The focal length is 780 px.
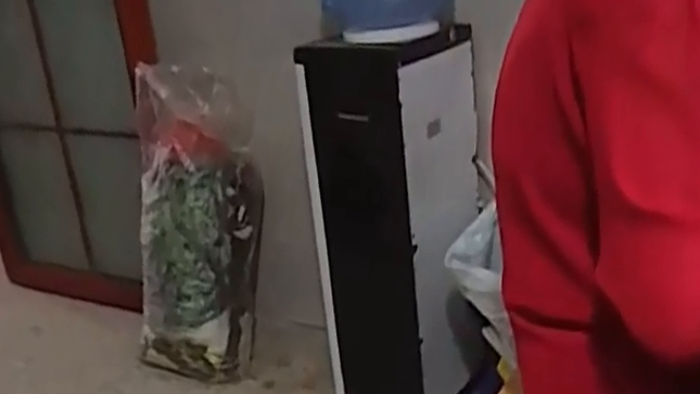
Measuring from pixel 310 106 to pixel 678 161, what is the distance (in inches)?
33.77

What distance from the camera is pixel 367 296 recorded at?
1609 millimetres

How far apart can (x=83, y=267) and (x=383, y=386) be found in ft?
3.028

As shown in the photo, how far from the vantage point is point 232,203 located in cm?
181.8

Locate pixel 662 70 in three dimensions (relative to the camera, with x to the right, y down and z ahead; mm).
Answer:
(259, -105, 641)

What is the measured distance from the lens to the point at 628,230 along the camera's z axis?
0.585 meters

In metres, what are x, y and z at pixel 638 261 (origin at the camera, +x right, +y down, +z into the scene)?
(0.221, 0.049, 0.590)

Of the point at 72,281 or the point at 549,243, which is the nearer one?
the point at 549,243

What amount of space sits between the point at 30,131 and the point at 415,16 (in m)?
1.289

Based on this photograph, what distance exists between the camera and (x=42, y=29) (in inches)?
76.28

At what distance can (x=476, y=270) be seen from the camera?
4.194 ft

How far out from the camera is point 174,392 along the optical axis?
6.027 feet

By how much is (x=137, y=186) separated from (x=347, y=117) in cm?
67.0

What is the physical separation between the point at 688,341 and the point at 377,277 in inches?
39.05

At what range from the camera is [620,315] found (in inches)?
24.89

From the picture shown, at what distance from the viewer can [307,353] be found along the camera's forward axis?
196.2 centimetres

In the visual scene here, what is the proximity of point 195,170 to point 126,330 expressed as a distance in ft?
1.942

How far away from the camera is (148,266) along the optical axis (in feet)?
5.931

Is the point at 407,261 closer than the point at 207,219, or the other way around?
the point at 407,261

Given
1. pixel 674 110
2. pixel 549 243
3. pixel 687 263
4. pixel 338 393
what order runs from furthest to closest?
pixel 338 393 → pixel 549 243 → pixel 674 110 → pixel 687 263

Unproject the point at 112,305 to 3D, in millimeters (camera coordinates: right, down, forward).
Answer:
(-637, 291, 2095)

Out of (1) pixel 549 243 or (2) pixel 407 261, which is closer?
(1) pixel 549 243

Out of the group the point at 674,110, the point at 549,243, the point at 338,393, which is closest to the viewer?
the point at 674,110
